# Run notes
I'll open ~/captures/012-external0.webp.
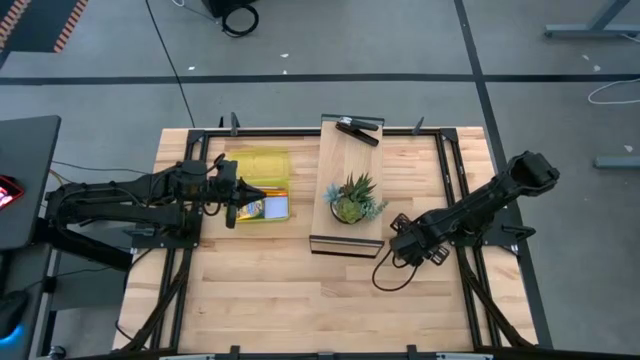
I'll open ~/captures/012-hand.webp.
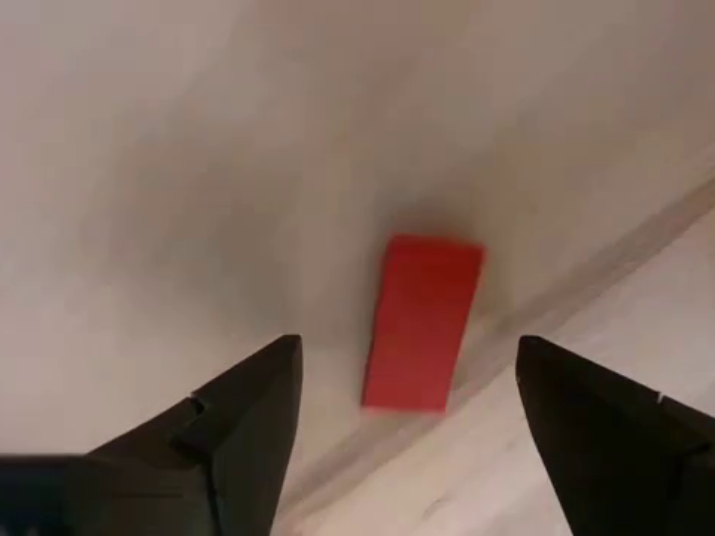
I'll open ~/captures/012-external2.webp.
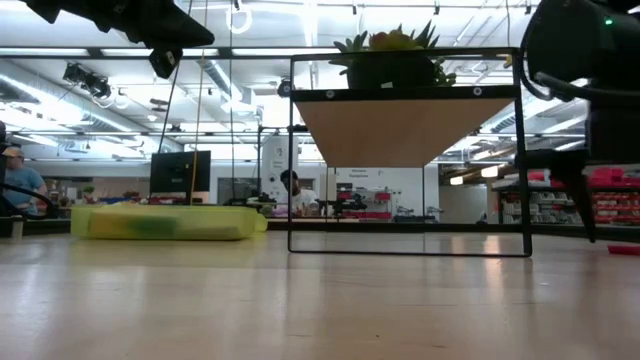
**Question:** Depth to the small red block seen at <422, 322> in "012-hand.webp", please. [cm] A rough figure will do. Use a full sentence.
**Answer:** The scene depth at the small red block seen at <422, 322> in "012-hand.webp" is 11 centimeters.

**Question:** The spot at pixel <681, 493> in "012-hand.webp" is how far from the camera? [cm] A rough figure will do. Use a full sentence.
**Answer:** Looking through the camera, the spot at pixel <681, 493> in "012-hand.webp" is about 6 centimeters away.

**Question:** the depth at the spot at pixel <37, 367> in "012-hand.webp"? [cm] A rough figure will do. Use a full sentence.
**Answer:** From where the picture was taken, the spot at pixel <37, 367> in "012-hand.webp" is about 12 centimeters away.

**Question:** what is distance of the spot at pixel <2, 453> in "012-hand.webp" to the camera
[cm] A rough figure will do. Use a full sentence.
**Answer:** From where the picture was taken, the spot at pixel <2, 453> in "012-hand.webp" is about 13 centimeters away.

